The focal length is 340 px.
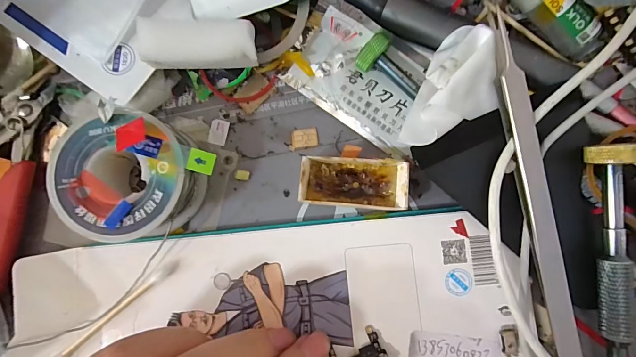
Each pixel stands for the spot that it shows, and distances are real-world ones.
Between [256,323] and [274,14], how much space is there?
0.493 ft

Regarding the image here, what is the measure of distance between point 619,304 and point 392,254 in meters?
0.09

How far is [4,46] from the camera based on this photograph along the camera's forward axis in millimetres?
163

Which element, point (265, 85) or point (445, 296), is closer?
point (445, 296)

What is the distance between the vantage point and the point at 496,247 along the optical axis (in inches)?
5.50

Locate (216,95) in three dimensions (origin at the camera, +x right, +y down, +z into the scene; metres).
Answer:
(-0.051, -0.042, 0.172)

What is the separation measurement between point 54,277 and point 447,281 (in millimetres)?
182

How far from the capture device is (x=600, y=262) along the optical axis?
14.4 cm

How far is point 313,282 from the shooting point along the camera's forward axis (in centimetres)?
15.5

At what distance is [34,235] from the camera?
0.558 feet

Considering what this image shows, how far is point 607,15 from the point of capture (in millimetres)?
149

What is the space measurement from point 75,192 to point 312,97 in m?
0.11

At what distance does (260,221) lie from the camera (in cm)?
16.7

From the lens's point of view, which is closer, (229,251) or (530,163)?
(530,163)

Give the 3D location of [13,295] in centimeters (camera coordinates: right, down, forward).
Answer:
(-14.2, 5.5, 16.1)

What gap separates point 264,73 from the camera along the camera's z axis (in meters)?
0.17

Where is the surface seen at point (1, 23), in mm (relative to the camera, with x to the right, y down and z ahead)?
(-149, -73, 161)

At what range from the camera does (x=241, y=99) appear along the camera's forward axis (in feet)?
0.56

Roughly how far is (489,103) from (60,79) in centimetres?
20.9

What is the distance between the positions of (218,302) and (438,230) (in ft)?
0.34

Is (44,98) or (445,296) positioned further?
(44,98)
